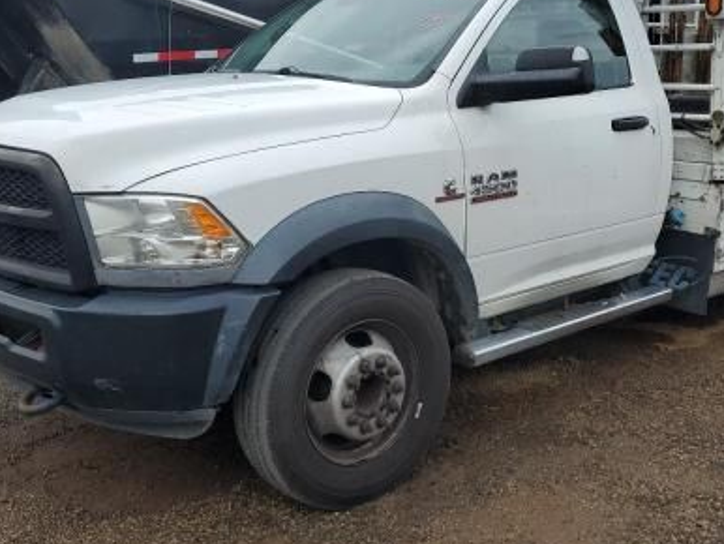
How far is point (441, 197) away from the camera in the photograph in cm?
403

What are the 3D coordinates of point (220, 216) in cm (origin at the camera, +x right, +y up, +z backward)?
(-47, 19, -340)

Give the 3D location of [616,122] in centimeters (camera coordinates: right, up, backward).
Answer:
(121, 71, -468)

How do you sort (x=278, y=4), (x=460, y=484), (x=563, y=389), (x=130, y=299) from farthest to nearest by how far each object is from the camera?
1. (x=278, y=4)
2. (x=563, y=389)
3. (x=460, y=484)
4. (x=130, y=299)

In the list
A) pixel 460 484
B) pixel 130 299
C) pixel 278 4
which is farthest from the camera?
pixel 278 4

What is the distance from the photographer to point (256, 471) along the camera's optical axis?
13.4 ft

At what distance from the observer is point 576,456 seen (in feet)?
14.1

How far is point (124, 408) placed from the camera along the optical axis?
351cm

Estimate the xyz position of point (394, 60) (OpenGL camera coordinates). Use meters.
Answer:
(0.14, 0.91, -4.29)

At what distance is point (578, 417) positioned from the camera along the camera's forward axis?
472 cm

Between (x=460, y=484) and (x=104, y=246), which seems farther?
(x=460, y=484)

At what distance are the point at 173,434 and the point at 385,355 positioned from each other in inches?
32.0

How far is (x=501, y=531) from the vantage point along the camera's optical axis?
12.1 ft

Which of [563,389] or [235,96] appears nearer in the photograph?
[235,96]

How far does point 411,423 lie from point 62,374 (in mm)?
1320

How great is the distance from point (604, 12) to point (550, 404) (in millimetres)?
1954

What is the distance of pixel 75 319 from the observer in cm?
340

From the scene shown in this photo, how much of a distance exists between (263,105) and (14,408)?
2169 mm

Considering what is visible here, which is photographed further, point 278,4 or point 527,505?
point 278,4

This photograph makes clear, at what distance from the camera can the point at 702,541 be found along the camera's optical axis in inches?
141

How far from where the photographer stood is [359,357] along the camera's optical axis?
374 cm

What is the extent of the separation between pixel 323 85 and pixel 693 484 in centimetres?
221

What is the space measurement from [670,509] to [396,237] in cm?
147
